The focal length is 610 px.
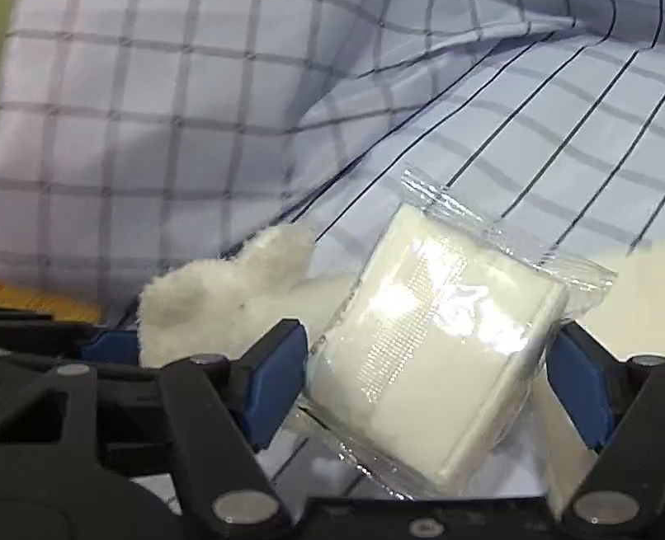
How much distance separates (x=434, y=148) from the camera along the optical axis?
33.8 centimetres

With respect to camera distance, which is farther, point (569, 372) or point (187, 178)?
point (187, 178)

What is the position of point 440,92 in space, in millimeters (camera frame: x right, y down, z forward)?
(67, -111, 371)

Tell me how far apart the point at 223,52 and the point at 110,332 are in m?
0.16

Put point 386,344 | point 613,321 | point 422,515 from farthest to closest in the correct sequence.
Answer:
point 613,321 > point 386,344 > point 422,515

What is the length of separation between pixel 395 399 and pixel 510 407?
0.081 feet

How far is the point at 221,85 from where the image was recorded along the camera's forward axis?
316mm

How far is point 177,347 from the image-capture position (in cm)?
20.6

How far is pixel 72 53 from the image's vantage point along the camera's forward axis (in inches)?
11.56

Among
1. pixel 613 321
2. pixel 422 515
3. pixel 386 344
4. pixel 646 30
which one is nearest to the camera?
pixel 422 515

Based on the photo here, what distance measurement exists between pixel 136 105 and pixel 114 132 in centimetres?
1.8

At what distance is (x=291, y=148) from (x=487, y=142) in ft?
0.36

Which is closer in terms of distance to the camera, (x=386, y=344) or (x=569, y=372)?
(x=569, y=372)

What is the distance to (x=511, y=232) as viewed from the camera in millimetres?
302

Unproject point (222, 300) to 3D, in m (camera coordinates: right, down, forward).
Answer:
(-0.038, 0.011, 0.208)

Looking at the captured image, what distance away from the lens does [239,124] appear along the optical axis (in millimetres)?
322

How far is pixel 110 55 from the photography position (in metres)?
0.30

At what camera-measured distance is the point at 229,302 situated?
208mm

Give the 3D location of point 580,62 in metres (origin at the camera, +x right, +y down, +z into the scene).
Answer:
(0.156, -0.131, 0.354)

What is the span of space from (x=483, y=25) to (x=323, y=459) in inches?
11.79

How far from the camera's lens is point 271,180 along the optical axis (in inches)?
13.56

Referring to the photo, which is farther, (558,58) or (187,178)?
(558,58)

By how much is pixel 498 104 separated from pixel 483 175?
54 mm
